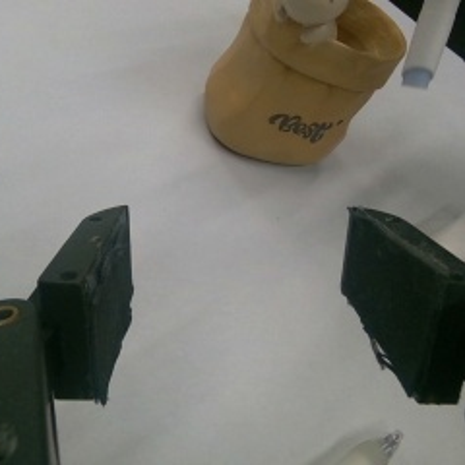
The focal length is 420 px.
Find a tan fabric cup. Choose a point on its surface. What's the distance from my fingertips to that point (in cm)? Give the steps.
Where the fingertips would meet: at (233, 240), depth ~ 11.2 cm
Tan fabric cup: at (287, 92), depth ~ 20.2 cm
Ahead = object depth - fingertip depth = 20.2 - 11.2 = 9.0 cm
Right of the fingertips ~ 3.4 cm
Down from the fingertips ~ -7.0 cm
Distance = sqrt(ahead**2 + right**2 + down**2) = sqrt(9.0**2 + 3.4**2 + (-7.0)**2) = 11.9 cm
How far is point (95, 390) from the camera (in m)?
0.071
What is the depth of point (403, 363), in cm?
8.1
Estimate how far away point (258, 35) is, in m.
0.196
